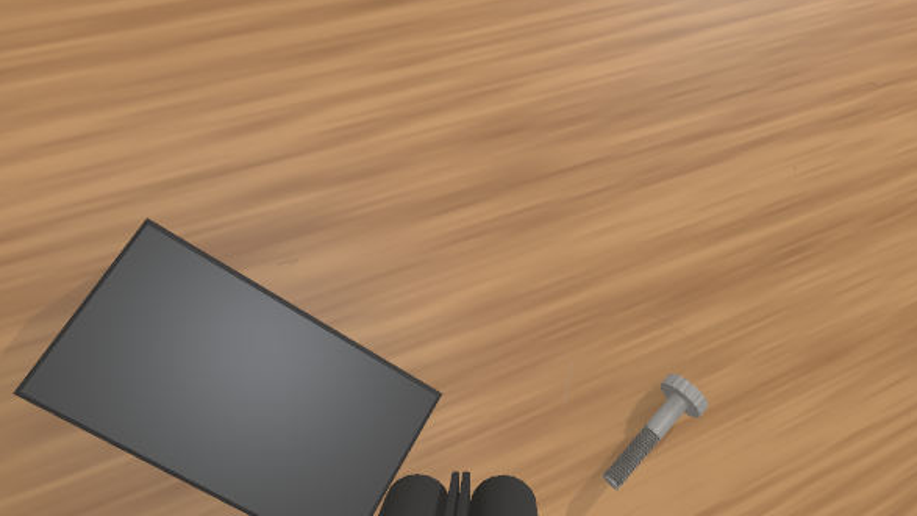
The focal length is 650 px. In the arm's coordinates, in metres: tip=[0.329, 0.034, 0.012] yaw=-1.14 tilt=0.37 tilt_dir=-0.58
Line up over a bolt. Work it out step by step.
Bolt: pixel (656, 426)
Spot straight below the gripper: (399, 441)
Offset right in the picture ≈ 0.074 m
Offset up in the picture ≈ 0.002 m
Picture right, in the arm's axes = (cos(yaw), sin(yaw)) = (cos(-1.14), sin(-1.14)) = (0.418, -0.909)
Picture up, in the arm's axes = (-sin(yaw), cos(yaw)) = (0.909, 0.418)
Move = offset right × picture right + offset up × picture up = 0.074 × (0.418, -0.909) + 0.002 × (0.909, 0.418) = (0.033, -0.066) m
Goal = tip + move = (0.329, 0.034) + (0.033, -0.066) = (0.362, -0.032) m
Length of the move = √(0.033² + (-0.066)²) = 0.074 m
Lined up already (within 0.02 m)? 0.074 ≥ 0.02, so no
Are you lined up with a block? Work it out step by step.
Block: pixel (228, 385)
Spot straight below the gripper: (399, 441)
Offset right in the picture ≈ -0.041 m
Offset up in the picture ≈ 0.018 m
Picture right, in the arm's axes = (cos(yaw), sin(yaw)) = (cos(-1.14), sin(-1.14)) = (0.418, -0.909)
Picture up, in the arm's axes = (-sin(yaw), cos(yaw)) = (0.909, 0.418)
Move = offset right × picture right + offset up × picture up = -0.041 × (0.418, -0.909) + 0.018 × (0.909, 0.418) = (-0.001, 0.045) m
Goal = tip + move = (0.329, 0.034) + (-0.001, 0.045) = (0.328, 0.079) m
Length of the move = √((-0.001)² + 0.045²) = 0.045 m
Lined up (within 0.02 m)? 0.045 ≥ 0.02, so no
